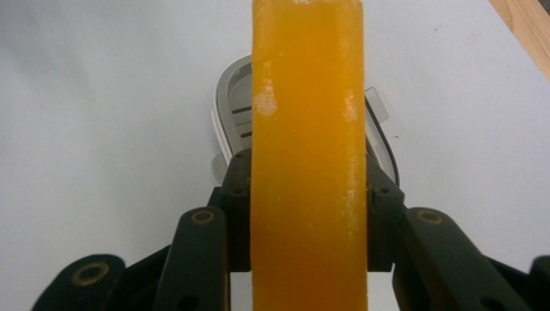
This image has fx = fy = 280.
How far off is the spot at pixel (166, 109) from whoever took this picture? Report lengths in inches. 8.7 inches
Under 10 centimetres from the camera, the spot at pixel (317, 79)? yes
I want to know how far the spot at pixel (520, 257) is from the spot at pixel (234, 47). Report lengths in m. 0.263 metres
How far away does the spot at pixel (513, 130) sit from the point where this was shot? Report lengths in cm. 21.5 centimetres
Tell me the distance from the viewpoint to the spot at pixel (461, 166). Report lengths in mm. 210 millimetres
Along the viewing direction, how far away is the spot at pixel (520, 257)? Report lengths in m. 0.197 metres
